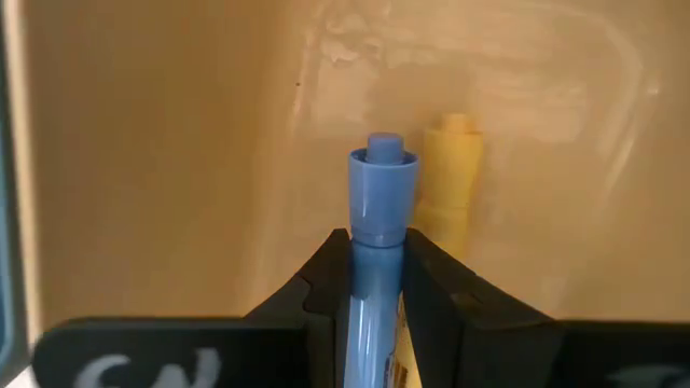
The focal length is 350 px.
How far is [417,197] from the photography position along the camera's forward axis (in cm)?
11.6

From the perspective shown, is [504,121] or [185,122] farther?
[504,121]

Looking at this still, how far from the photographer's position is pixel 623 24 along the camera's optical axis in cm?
9.9

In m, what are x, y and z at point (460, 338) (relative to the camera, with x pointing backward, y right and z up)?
(-0.063, 0.021, -0.027)

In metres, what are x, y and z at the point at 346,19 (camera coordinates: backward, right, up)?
(-0.116, 0.001, 0.058)

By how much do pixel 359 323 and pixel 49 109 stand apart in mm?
86

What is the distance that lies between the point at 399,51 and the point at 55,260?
4.19 inches

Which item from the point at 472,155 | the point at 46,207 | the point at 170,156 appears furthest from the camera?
the point at 472,155

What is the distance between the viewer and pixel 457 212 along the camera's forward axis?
110 mm

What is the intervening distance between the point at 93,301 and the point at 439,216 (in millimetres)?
94

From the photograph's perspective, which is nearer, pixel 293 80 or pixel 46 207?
pixel 46 207

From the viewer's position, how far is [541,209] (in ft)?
0.383

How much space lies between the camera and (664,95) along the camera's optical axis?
0.326 ft

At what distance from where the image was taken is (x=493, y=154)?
11.6 cm

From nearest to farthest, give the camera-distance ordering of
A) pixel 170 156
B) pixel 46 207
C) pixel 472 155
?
pixel 46 207, pixel 170 156, pixel 472 155

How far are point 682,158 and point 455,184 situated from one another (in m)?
0.060

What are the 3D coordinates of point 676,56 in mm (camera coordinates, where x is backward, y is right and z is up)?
(-96, 92, 38)

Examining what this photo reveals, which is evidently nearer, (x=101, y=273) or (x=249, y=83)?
(x=101, y=273)

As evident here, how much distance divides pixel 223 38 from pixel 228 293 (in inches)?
3.52

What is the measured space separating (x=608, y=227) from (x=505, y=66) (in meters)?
0.062

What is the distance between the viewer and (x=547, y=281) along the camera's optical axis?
0.122 m

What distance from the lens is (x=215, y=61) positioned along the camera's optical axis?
91 mm

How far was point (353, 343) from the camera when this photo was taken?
0.338ft
